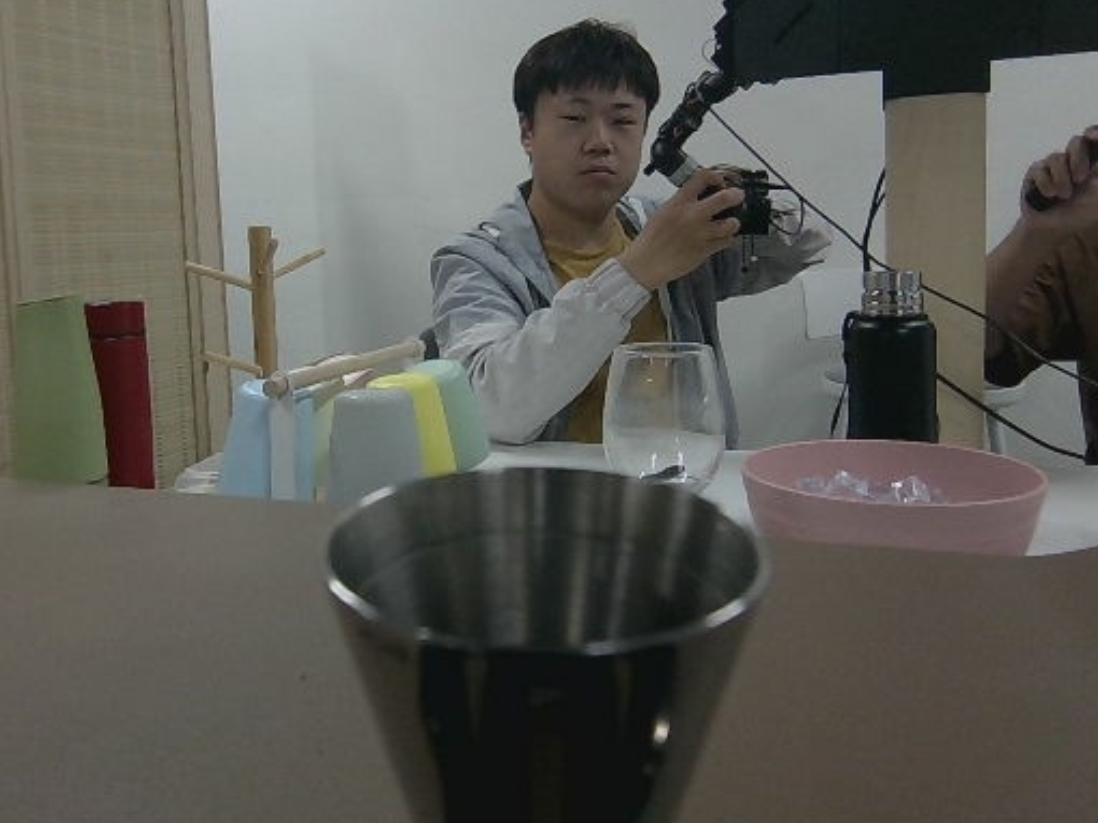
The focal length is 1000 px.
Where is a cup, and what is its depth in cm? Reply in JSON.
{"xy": [517, 750], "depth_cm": 18.5}
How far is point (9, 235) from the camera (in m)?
1.57
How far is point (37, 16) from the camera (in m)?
1.62
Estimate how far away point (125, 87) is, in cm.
179.3
